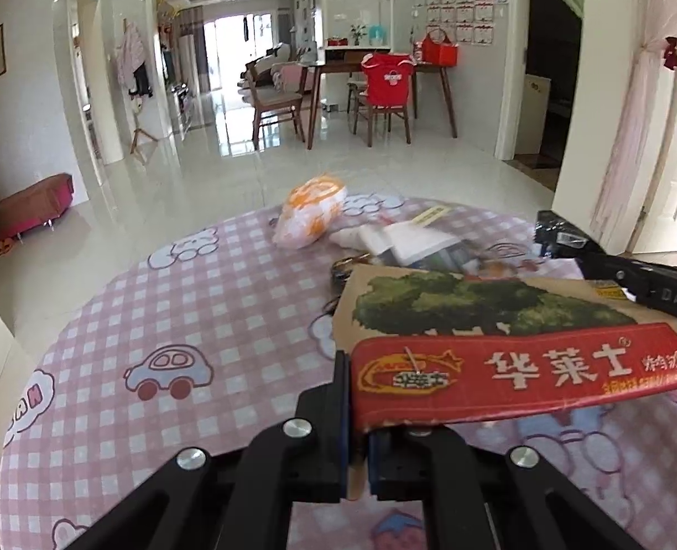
Question: As seen in the photo, which lies farther from the camera: the surface at (212, 368) or the surface at (436, 205)? Answer in a sentence.
Answer: It's the surface at (436, 205).

Question: Where in the image can you see the brown paper bag?
Answer: (516, 347)

Question: Point to the pink checked cloth.
Answer: (184, 325)

Question: Is the surface at (437, 471) more distant from the camera than 0.042 metres?
Answer: Yes.

Question: Could you estimate how far the orange-and-white plastic bag is from the camera, in m? Tell me briefly.
Answer: Maybe 0.277 metres.

